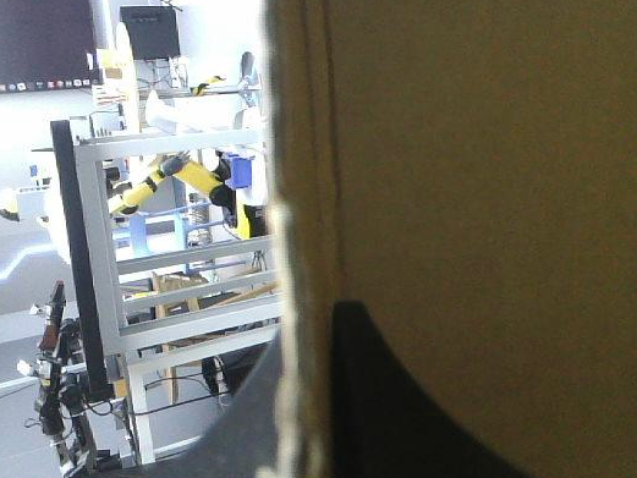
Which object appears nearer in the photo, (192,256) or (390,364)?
(390,364)

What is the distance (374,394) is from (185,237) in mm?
3932

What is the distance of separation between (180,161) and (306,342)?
10.669 ft

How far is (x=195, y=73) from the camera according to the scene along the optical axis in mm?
4362

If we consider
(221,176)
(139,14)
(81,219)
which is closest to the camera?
(81,219)

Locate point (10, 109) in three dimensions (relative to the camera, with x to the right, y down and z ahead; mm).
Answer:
(-2176, -920, 4258)

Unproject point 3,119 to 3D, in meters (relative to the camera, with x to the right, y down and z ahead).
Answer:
(-2.223, -0.849, 4.254)

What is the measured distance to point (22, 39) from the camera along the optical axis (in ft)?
13.764

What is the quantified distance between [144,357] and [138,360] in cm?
4.8

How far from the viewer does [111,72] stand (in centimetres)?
307.9

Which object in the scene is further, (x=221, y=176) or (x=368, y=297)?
(x=221, y=176)

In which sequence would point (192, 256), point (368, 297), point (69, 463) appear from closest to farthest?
point (368, 297), point (69, 463), point (192, 256)

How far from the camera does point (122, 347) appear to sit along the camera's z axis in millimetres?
1632

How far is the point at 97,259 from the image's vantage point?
157.4 cm

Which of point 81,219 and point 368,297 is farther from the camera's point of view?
point 81,219

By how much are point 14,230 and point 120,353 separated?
3288 millimetres

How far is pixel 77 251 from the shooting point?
5.066 feet

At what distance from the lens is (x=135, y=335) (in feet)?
5.570

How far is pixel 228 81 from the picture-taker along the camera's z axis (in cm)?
362.6

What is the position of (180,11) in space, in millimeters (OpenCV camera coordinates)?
(-1050, -1731, 4496)

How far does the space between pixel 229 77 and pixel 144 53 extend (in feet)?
4.187

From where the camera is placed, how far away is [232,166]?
7.492 ft
